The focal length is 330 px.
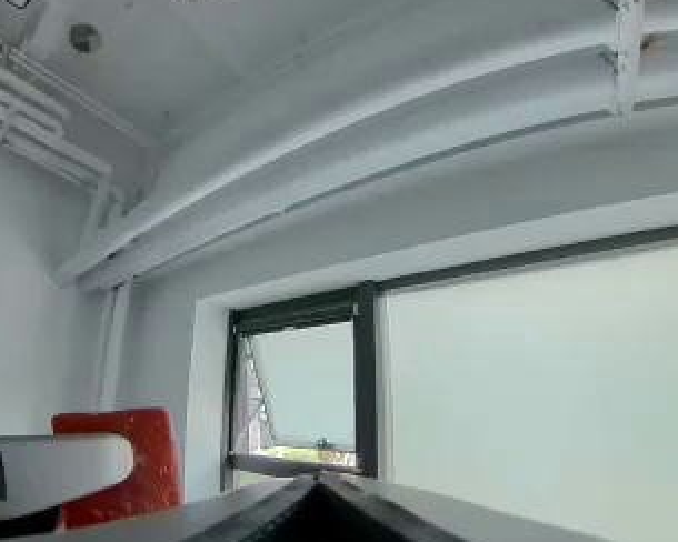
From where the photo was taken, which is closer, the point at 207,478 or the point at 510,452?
the point at 510,452

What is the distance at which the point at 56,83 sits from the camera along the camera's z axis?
1.74 m

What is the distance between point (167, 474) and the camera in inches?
5.20

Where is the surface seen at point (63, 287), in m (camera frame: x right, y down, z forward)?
(-1.904, 0.076, 1.908)

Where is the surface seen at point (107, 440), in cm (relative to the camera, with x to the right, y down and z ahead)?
(-10.0, 7.3, 11.6)

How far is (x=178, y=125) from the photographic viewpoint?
2.34m

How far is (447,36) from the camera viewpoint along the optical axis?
132.4 cm

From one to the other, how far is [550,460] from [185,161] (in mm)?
2508

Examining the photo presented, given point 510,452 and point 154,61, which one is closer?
point 510,452

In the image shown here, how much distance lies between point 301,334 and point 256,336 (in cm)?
31.2

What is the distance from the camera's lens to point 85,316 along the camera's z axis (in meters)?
2.00

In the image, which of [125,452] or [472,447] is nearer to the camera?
[125,452]

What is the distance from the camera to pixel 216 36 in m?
1.71

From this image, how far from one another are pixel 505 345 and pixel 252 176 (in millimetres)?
1182

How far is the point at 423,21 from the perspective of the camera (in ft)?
4.70

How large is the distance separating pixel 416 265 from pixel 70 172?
2371 mm

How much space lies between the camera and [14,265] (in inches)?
64.84
